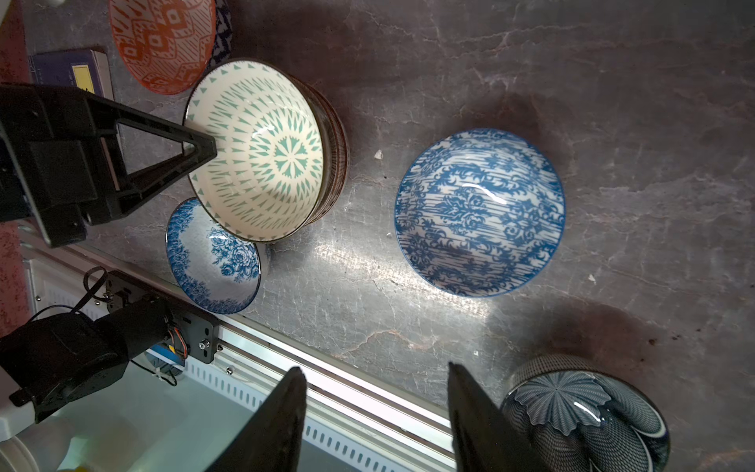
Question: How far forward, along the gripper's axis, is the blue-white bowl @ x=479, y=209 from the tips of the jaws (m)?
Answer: 0.160 m along the approach axis.

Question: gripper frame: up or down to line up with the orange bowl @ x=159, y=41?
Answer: In the tool frame, the vertical direction toward the orange bowl @ x=159, y=41 is up.

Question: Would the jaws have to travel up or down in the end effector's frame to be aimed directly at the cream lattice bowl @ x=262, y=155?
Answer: In the gripper's own frame, pointing straight at the cream lattice bowl @ x=262, y=155 requires the gripper to move up.

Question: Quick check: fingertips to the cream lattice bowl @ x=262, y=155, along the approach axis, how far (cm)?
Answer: Estimated 17.4 cm.

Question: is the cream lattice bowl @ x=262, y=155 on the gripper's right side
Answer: no

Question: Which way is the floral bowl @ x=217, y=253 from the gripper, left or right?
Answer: Left, no doubt.

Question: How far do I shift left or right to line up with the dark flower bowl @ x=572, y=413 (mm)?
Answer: For the dark flower bowl @ x=572, y=413: 188 mm right.

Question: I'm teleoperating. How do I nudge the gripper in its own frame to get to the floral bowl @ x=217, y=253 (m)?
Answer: Using the gripper's own axes, the move from the fingertips to the floral bowl @ x=217, y=253 is 0.190 m left, 0.077 m down and 0.212 m forward.

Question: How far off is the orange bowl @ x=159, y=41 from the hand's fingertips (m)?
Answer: approx 0.363 m

